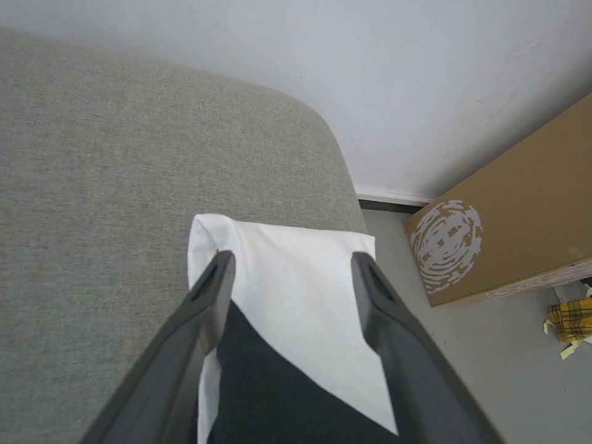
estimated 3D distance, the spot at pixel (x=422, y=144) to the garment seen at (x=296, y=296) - 52.9 centimeters.
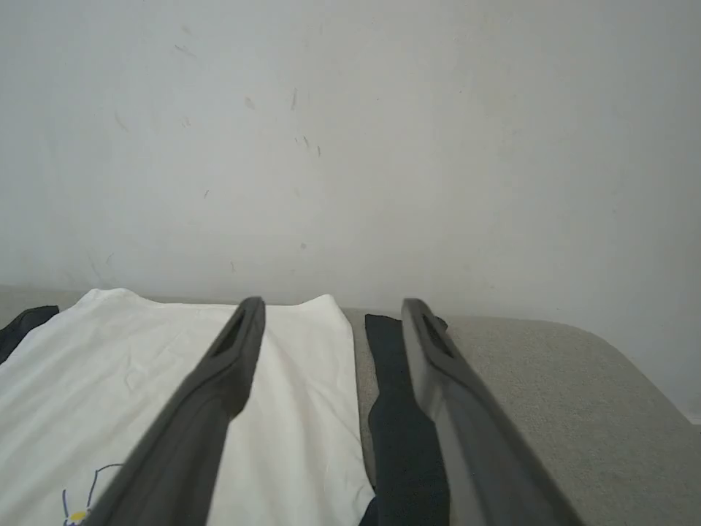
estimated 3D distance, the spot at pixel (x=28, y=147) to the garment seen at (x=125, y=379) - 46.0 centimeters.
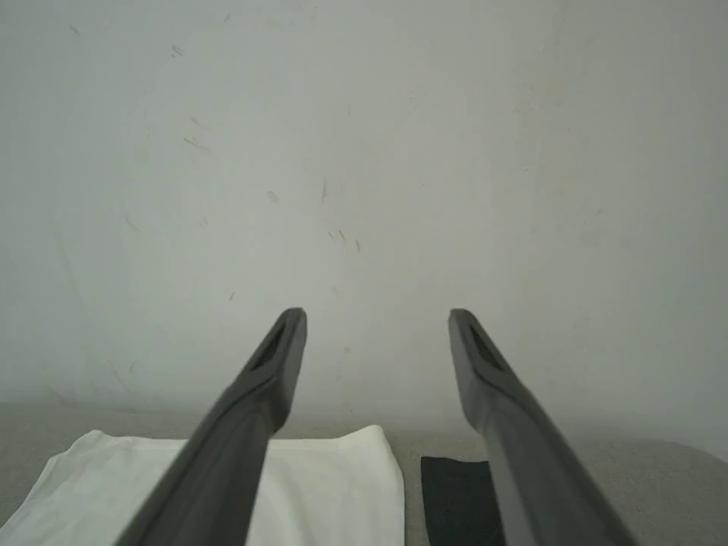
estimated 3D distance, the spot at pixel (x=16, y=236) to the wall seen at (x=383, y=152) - 53.3 centimeters.
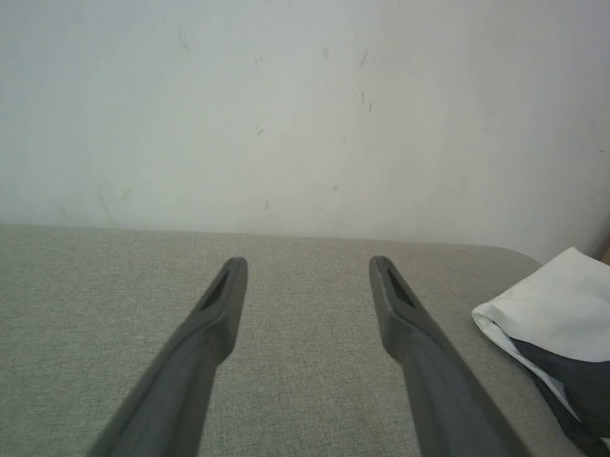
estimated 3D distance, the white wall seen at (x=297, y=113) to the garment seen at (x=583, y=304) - 44.3 centimeters.
